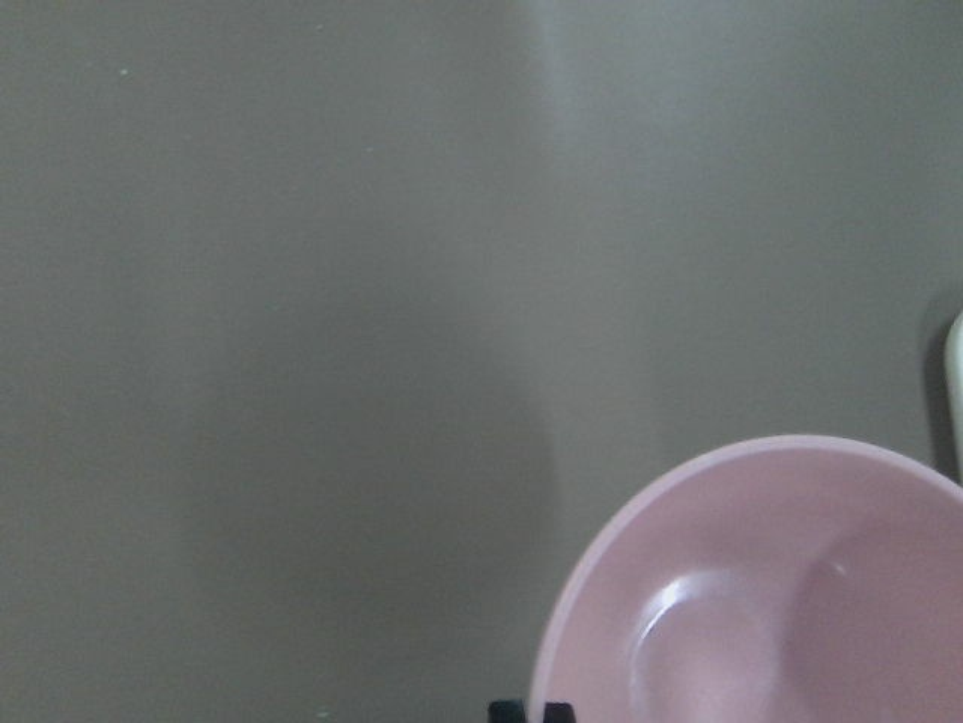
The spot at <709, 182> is 0.0 inches above the table.
